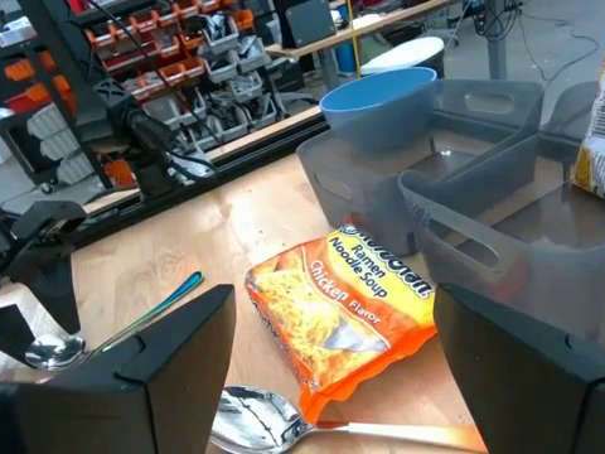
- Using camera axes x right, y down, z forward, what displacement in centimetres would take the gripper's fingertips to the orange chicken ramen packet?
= 2.3, 3.2, 15.3
